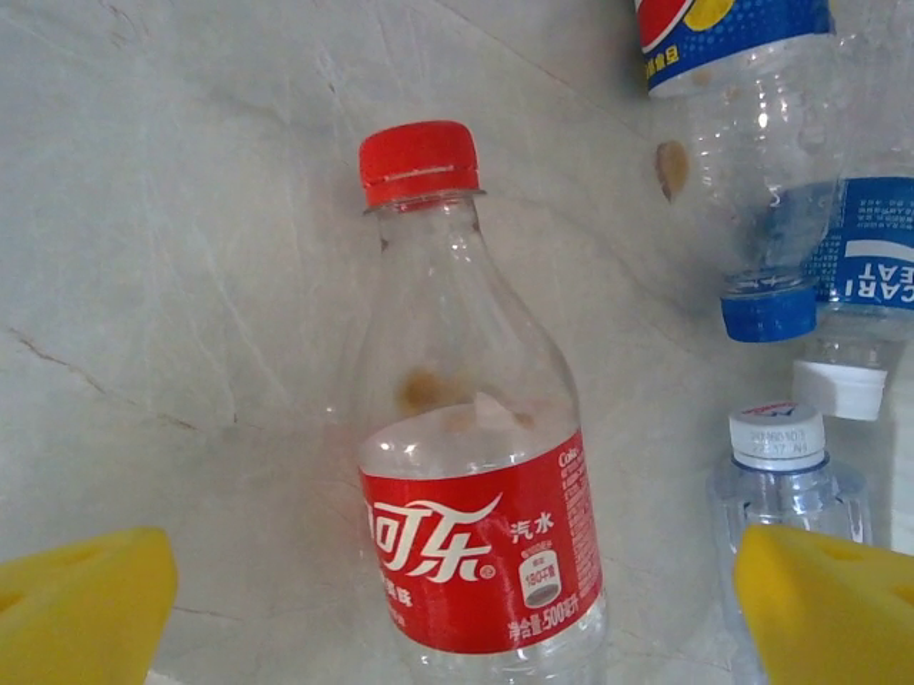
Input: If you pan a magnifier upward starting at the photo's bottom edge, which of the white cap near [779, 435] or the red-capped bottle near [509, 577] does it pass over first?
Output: the red-capped bottle
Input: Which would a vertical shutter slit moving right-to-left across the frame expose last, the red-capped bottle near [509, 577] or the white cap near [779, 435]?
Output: the red-capped bottle
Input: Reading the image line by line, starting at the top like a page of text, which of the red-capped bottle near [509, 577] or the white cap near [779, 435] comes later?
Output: the red-capped bottle
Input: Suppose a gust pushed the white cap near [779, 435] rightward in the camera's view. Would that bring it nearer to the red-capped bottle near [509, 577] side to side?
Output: no
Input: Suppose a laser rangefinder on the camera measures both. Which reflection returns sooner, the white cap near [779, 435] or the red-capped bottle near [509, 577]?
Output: the red-capped bottle
